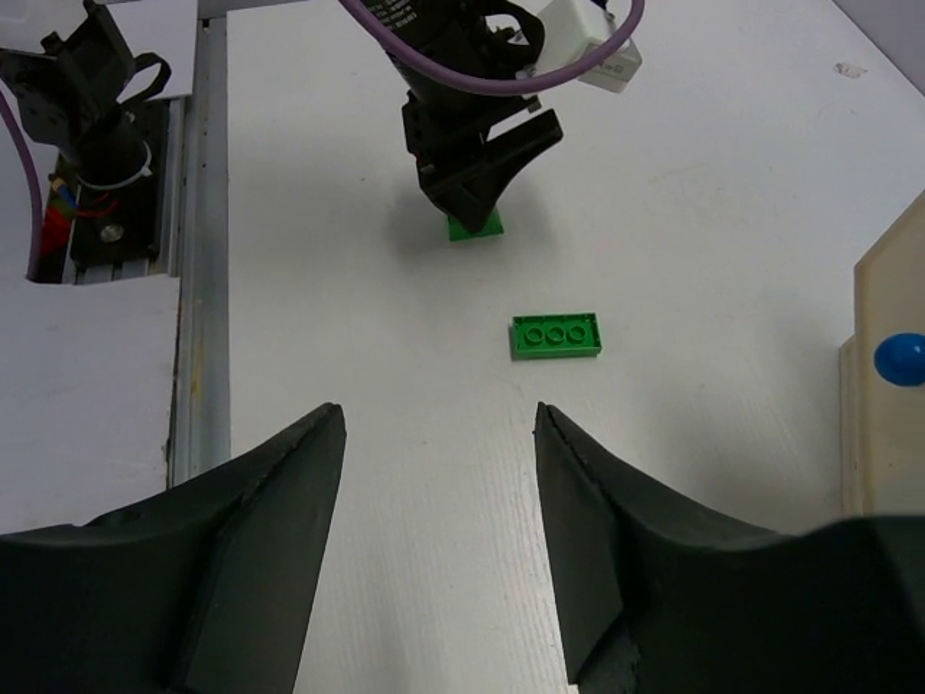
- To bring the green lego at pixel (541, 336) toward the blue knob, should the gripper drag it leftward in the image?
= no
- Starting at the camera, which would the arm touch after the shorter straight move, the blue knob or the green lego at pixel (541, 336)?
= the blue knob
- If this photo were flipped left to right, which half would the blue knob appear in, left or right?
= left
- Towing the green lego at pixel (541, 336) and the blue knob away from the lens together, is the blue knob the trailing one?
= yes
